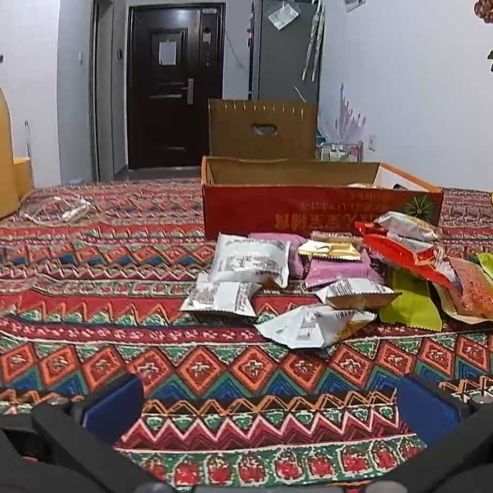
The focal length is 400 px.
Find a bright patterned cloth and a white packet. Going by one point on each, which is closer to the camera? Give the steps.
Bright patterned cloth: at (80, 302), depth: about 34.0 cm
White packet: at (243, 259), depth: about 38.0 cm
Depths: 34.0 < 38.0
Closer to the camera: bright patterned cloth
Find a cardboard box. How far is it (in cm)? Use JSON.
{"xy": [246, 194], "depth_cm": 47.4}
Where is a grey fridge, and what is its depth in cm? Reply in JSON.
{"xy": [278, 52], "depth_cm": 283.2}
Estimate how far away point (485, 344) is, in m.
0.304
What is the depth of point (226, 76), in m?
4.412
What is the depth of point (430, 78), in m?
1.393
